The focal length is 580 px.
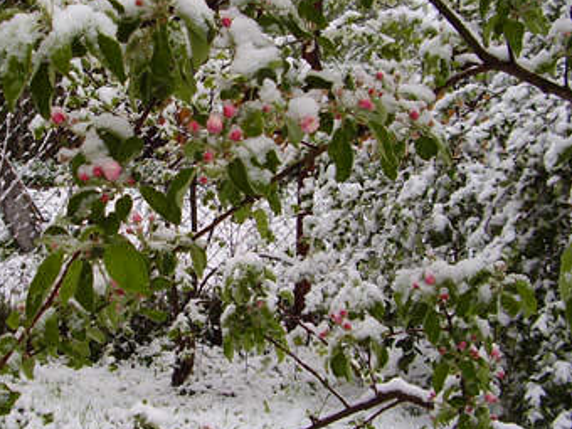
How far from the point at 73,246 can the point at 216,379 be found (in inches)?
144

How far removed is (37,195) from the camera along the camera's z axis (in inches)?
198

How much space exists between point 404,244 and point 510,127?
833mm

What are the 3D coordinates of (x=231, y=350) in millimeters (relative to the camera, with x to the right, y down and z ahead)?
(-144, 348, 1495)

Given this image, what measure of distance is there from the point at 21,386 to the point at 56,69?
3.63 metres

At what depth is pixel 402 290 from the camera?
123cm

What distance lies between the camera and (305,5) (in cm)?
96

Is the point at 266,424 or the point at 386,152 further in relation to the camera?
the point at 266,424

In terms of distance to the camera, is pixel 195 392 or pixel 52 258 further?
pixel 195 392

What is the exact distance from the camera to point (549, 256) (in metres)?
2.95

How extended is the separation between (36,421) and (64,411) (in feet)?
0.55

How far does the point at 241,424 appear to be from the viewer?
3.35 m

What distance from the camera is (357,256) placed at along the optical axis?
11.1 feet

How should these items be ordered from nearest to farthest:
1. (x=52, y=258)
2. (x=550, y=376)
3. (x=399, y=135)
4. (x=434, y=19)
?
1. (x=52, y=258)
2. (x=399, y=135)
3. (x=434, y=19)
4. (x=550, y=376)

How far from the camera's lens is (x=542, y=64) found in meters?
1.22

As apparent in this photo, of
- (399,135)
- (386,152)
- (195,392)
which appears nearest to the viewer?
(386,152)

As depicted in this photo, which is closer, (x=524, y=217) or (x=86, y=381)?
(x=524, y=217)

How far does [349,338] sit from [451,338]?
0.81 ft

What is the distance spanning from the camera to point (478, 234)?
3.11 meters

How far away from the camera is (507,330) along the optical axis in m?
2.94

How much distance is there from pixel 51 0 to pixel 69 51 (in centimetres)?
9

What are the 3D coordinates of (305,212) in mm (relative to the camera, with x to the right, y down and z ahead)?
(93, -12, 3118)

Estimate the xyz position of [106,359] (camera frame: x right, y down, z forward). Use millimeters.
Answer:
(-1326, 1070, 4174)
